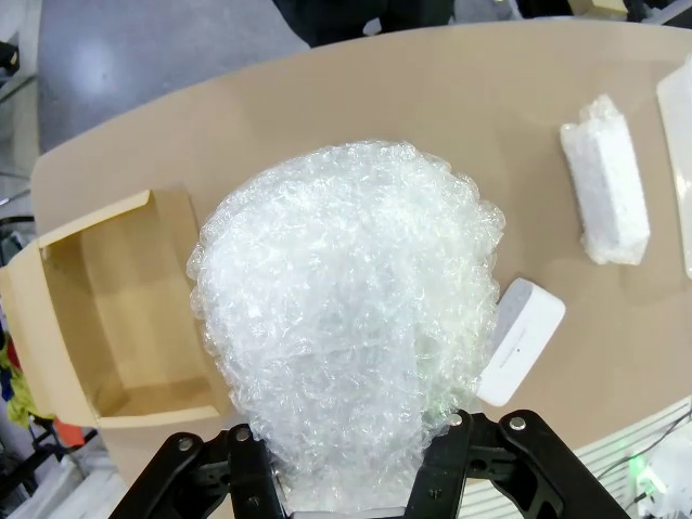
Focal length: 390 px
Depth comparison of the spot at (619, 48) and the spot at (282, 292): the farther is the spot at (619, 48).
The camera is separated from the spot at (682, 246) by 42.1 centimeters.
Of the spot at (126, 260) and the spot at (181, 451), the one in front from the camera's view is the spot at (181, 451).
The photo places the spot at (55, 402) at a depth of 39.4 centimeters.
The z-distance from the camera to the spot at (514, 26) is 40.2 centimeters.
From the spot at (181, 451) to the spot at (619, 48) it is 62.4 centimeters.
